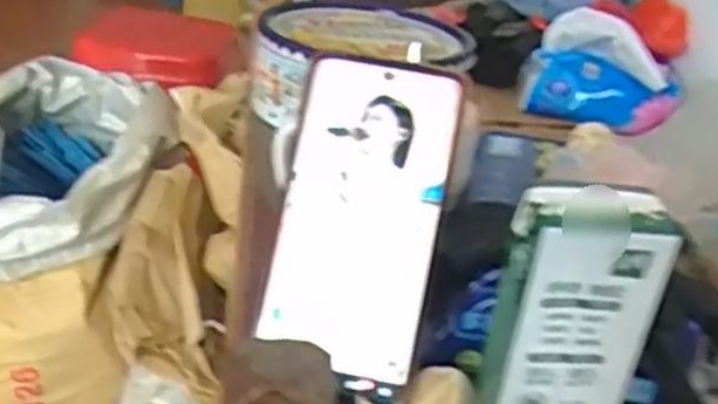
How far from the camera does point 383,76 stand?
426 mm

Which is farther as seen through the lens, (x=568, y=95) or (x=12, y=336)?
(x=12, y=336)

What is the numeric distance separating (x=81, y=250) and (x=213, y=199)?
17.6 centimetres

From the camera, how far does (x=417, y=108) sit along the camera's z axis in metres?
0.43

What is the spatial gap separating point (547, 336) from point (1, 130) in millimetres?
1099

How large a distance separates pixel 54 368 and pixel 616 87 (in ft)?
2.38

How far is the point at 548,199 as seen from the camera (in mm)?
351

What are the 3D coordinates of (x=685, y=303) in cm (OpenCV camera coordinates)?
(15.3, 4.8, 41.2)

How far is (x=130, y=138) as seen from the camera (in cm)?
112.0

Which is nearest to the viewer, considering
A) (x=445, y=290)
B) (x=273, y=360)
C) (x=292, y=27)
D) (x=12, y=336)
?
(x=273, y=360)

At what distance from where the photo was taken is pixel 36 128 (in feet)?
4.39

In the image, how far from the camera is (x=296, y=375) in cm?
33.1

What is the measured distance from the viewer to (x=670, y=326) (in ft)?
1.36

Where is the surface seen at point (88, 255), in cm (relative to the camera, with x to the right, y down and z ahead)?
(-31.6, 6.3, 103.4)

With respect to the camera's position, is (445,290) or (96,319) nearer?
(445,290)

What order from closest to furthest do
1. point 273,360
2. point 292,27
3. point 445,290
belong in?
point 273,360, point 445,290, point 292,27

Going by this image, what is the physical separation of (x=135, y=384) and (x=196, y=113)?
0.35 meters

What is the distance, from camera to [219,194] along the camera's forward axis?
1109mm

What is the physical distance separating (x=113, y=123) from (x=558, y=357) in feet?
3.67

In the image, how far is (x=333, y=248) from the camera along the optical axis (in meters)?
0.42

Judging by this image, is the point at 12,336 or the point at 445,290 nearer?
the point at 445,290

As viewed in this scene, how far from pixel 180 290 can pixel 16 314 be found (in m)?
0.23

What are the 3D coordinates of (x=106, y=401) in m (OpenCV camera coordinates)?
(-0.321, 0.253, 1.117)
